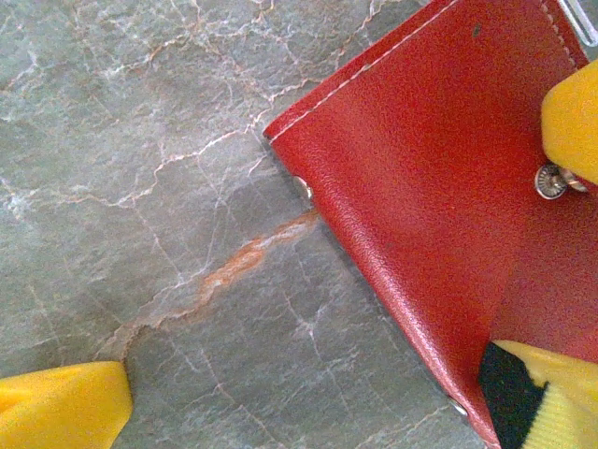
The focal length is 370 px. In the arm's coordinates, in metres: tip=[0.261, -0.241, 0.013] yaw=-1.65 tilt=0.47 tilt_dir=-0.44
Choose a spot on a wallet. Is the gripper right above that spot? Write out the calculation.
Wallet: pixel (414, 147)
Going straight down, the gripper lands at: (295, 354)
Gap right in the picture ≈ 0.026 m
Gap up in the picture ≈ 0.052 m
Picture right, in the arm's axes = (cos(yaw), sin(yaw)) = (cos(-1.65), sin(-1.65)) = (-0.079, -0.997)
Picture up, in the arm's axes = (-sin(yaw), cos(yaw)) = (0.997, -0.079)
Move = gap right * picture right + gap up * picture up = 0.026 * (-0.079, -0.997) + 0.052 * (0.997, -0.079) = (0.050, -0.030) m
Goal = tip + move = (0.261, -0.241) + (0.050, -0.030) = (0.311, -0.271) m
Distance to move = sqrt(0.050^2 + (-0.030)^2) = 0.058 m
Lined up (within 0.02 m)? 0.058 >= 0.02, so no
